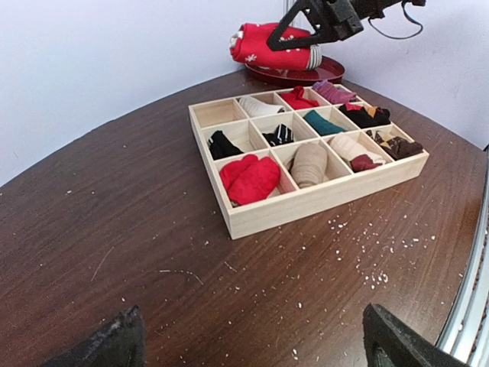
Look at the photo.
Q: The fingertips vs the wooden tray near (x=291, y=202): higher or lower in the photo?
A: lower
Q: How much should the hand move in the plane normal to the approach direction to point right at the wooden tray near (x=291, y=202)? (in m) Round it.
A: right 0.04 m / down 0.05 m
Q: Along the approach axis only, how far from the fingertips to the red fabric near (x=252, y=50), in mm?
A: 242 mm
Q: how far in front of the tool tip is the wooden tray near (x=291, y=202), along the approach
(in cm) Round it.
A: 20 cm
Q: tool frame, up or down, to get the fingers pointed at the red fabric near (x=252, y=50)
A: up
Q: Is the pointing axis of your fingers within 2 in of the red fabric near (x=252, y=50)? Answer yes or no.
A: no
